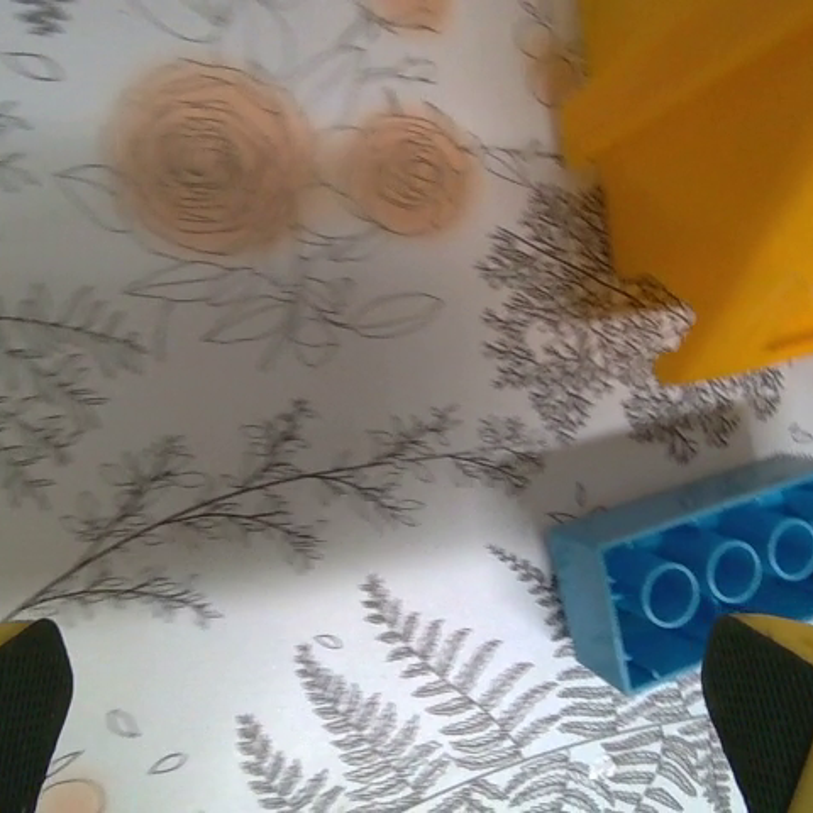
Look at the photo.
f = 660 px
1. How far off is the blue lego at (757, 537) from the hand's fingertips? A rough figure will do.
~94 millimeters
